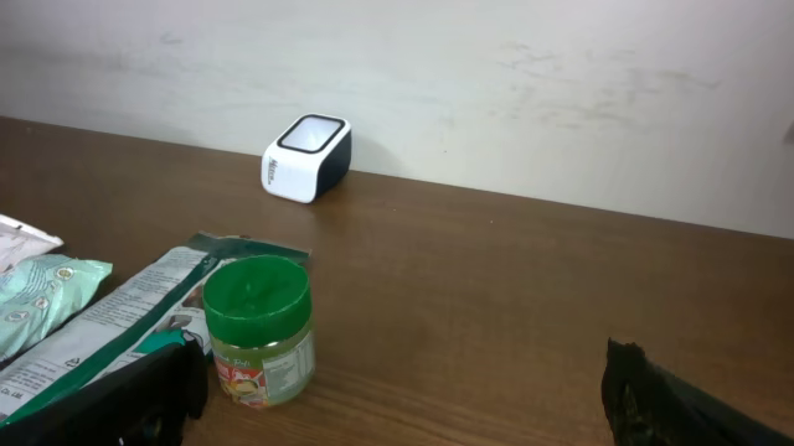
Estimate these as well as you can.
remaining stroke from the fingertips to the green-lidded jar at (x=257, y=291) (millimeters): 139
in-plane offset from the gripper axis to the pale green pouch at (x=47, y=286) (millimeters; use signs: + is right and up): -268, -102
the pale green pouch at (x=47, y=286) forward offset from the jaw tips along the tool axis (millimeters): 185
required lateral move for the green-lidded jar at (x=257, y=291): left
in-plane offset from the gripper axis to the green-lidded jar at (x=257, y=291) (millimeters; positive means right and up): -86, -74
